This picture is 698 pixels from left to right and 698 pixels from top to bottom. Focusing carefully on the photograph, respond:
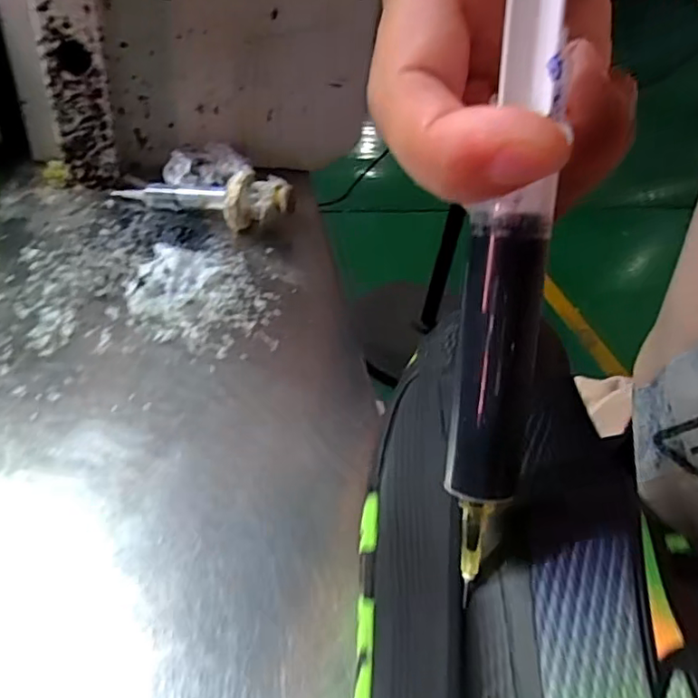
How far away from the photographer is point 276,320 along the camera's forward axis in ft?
1.15

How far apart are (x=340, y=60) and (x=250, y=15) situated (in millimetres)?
76

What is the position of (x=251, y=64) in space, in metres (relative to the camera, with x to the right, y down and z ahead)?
(-0.077, -0.223, 0.441)

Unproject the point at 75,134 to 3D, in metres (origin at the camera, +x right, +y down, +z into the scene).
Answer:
(-0.200, -0.157, 0.413)

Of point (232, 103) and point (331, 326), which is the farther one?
point (232, 103)

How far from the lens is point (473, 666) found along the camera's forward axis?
0.13 m

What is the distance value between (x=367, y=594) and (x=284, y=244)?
0.30 meters

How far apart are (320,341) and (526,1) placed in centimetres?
24.8

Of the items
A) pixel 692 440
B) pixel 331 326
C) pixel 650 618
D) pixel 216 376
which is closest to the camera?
pixel 650 618

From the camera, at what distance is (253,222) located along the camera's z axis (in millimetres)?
421

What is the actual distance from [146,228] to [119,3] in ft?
0.53

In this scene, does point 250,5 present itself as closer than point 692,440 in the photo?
No

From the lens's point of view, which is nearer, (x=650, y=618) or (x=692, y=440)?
(x=650, y=618)

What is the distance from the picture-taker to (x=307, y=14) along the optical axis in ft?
1.42

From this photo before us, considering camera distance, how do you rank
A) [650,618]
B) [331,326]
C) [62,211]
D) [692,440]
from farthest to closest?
[62,211], [331,326], [692,440], [650,618]

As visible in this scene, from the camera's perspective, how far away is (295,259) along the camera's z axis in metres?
0.40

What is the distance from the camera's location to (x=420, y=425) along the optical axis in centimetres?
16.4

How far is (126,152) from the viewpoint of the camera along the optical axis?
18.82 inches

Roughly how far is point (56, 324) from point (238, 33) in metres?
0.26

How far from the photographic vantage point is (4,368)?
0.29 metres

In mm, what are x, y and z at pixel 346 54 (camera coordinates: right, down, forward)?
(-3, -237, 452)

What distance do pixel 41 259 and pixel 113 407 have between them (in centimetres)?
14.5

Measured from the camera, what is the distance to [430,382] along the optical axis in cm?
17.2
